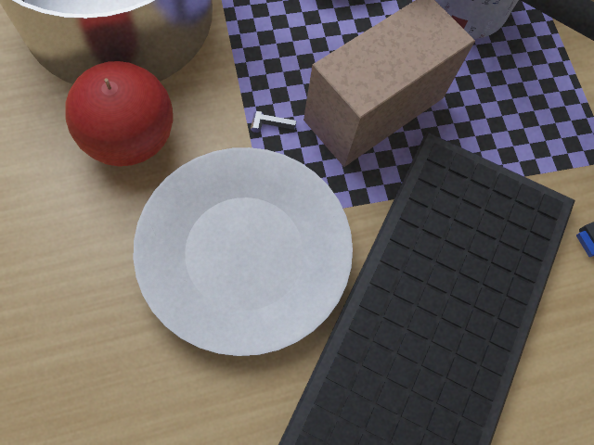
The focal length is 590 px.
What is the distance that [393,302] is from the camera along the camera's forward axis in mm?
430

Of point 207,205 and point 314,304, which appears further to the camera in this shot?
point 207,205

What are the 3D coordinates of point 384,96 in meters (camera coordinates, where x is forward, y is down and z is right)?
(0.416, -0.088, 0.061)

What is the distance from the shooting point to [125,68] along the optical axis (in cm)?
42.6

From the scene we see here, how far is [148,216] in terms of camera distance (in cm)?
43.7

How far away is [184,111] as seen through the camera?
49.2 centimetres

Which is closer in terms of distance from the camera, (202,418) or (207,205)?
(202,418)

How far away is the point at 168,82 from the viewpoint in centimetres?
50.0

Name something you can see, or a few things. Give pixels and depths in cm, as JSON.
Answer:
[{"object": "plate", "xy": [242, 251], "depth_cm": 44.9}, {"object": "hex key", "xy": [270, 120], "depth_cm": 48.6}, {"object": "keyboard", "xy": [436, 309], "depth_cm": 43.1}, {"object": "box", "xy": [384, 78], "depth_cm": 42.1}]

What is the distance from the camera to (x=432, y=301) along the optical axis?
43.3 centimetres

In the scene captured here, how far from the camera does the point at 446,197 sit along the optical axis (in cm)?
46.2

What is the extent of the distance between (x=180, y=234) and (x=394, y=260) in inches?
6.38

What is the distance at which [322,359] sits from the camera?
416mm

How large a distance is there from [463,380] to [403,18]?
26.6cm

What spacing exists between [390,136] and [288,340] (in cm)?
19.5

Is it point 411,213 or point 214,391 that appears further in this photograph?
point 411,213

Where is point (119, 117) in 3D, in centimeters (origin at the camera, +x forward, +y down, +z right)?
(41.1, -7.3, -12.3)

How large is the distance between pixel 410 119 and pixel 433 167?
5.3 centimetres
